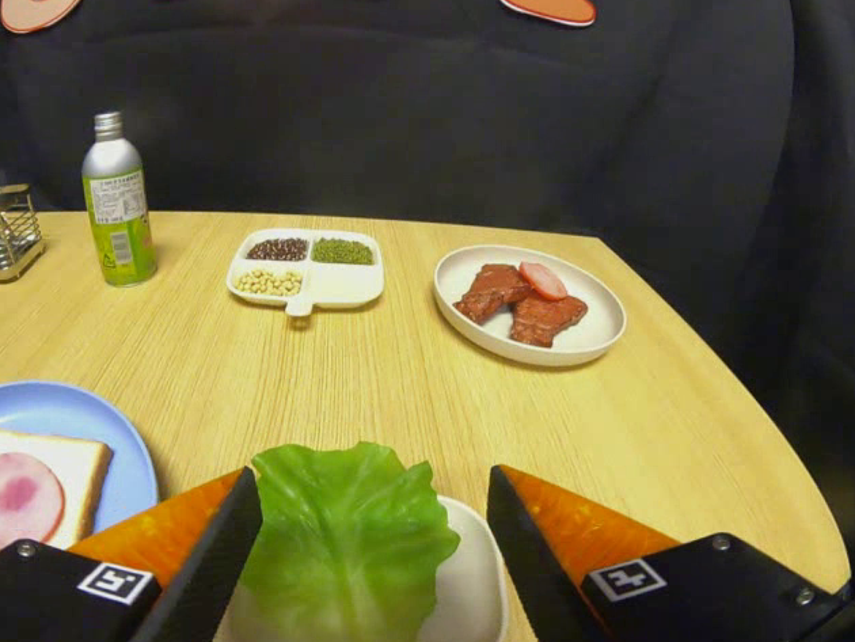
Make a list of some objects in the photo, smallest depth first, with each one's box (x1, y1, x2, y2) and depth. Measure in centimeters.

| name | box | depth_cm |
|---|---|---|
| green bottle | [81, 111, 157, 286] | 35.4 |
| brown meat piece | [509, 296, 588, 347] | 41.1 |
| white divided plate | [434, 246, 626, 366] | 42.3 |
| white divided plate | [227, 228, 384, 316] | 44.1 |
| brown meat piece | [455, 263, 532, 324] | 44.3 |

